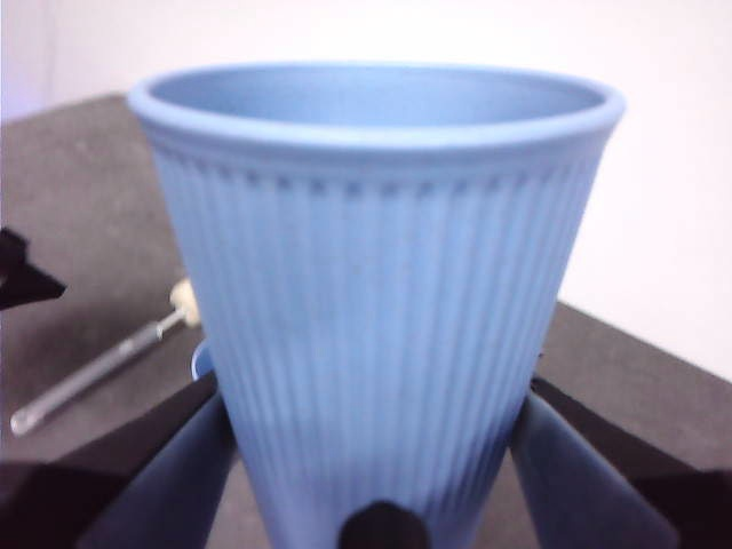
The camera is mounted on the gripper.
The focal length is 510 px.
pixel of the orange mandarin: not in frame
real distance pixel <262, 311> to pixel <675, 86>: 28.2 inches
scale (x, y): scale not found
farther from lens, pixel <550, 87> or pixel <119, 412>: pixel <119, 412>
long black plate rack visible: no
